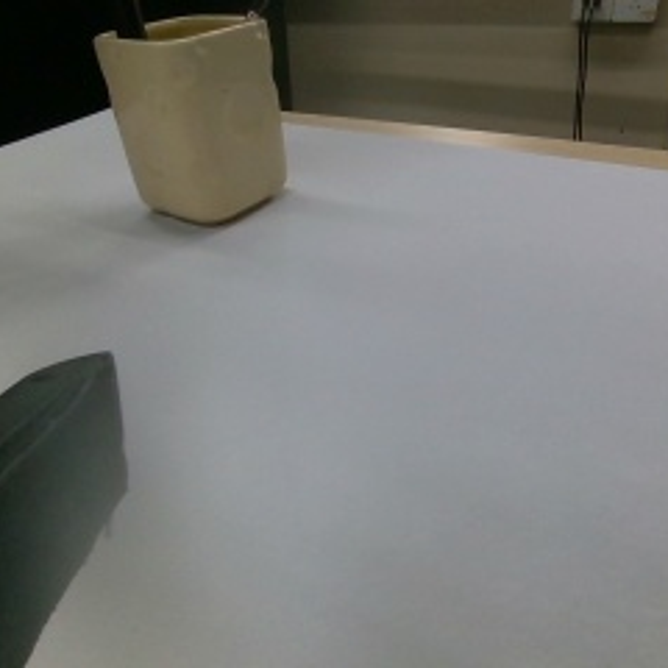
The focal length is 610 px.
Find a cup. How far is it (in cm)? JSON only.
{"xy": [187, 76], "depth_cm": 32.5}
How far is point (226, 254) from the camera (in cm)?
34.6
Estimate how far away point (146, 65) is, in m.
0.324
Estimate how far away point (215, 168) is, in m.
0.357
